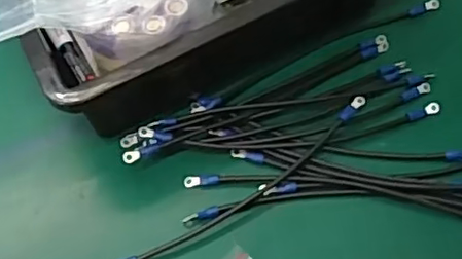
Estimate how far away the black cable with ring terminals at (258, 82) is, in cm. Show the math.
Opposite edges: (191, 111), (440, 0)
Physical size ~ 21.8 cm
Apparent size = sqrt((440 - 191)**2 + (111 - 0)**2) = 273 px
Focal length ~ 630 px
Depth = focal length * physical size / apparent size = 630 * 21.8 / 273 = 50.3 cm
